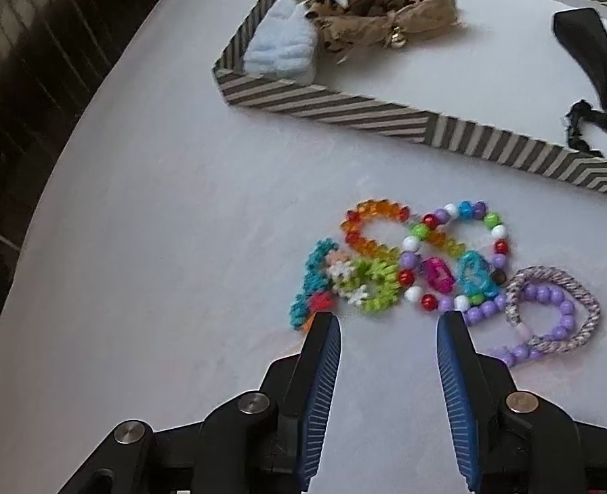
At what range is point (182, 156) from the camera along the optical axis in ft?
0.911

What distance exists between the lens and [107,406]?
223 millimetres

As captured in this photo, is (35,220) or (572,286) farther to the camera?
(35,220)

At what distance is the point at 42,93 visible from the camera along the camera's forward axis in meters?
0.360

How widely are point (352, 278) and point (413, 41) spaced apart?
201mm

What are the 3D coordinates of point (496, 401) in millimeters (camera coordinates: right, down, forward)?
(39, 33, 77)

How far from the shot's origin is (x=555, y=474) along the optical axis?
0.172 feet

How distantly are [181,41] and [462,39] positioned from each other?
240 mm

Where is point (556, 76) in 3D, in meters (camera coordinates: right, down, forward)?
(0.196, -0.136, 0.265)

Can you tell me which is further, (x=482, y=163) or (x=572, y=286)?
(x=482, y=163)

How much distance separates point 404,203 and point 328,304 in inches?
3.05

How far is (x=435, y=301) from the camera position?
21.3cm

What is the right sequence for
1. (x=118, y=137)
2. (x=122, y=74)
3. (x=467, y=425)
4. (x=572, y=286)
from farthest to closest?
1. (x=122, y=74)
2. (x=118, y=137)
3. (x=572, y=286)
4. (x=467, y=425)

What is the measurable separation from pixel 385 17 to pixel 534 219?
18.4 centimetres

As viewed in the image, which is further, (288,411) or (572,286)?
(572,286)

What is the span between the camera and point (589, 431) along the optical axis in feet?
0.210

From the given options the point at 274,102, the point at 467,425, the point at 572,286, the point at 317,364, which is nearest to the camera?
the point at 467,425

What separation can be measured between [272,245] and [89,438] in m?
0.172

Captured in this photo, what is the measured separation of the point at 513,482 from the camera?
0.205 ft

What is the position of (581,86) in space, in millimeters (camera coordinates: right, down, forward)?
(217, -128, 260)

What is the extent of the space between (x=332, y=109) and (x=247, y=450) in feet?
0.729

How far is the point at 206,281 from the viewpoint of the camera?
243mm

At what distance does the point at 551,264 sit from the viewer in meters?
0.217
